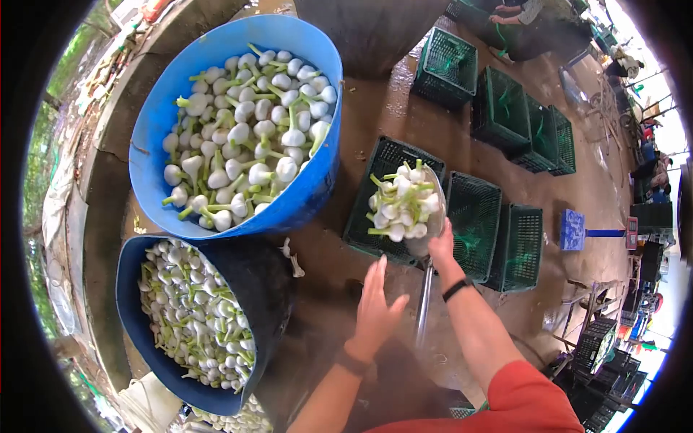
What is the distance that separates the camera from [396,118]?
1.104m

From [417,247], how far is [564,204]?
5.496ft

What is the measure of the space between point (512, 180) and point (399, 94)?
91.3cm

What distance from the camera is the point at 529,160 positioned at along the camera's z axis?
106.6 cm

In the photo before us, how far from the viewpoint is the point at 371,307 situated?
34.6 centimetres

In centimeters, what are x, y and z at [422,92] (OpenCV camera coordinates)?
(35.0, -66.7, 105.4)

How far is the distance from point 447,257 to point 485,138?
101.0 cm

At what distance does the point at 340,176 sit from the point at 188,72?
31.89 inches

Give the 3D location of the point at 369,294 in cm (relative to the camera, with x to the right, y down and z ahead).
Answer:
(1.7, 14.0, 36.7)

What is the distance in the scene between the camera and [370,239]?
0.853 m

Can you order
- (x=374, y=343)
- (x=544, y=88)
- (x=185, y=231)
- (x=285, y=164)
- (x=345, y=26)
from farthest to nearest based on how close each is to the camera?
1. (x=544, y=88)
2. (x=345, y=26)
3. (x=285, y=164)
4. (x=185, y=231)
5. (x=374, y=343)

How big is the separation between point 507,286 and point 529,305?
2.132 feet

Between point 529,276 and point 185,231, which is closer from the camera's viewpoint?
point 185,231

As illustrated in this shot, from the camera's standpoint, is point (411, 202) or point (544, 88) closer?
point (411, 202)

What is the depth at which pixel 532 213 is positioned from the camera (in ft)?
3.059

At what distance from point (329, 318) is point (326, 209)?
0.534 metres

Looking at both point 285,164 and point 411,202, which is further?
point 411,202

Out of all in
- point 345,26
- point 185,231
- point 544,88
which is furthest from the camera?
point 544,88

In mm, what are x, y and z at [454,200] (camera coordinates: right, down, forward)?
(397, -52, 862)

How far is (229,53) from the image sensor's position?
1.526 feet

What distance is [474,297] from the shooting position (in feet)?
1.134

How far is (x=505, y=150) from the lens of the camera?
1124 mm

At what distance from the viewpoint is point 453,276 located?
1.375 feet
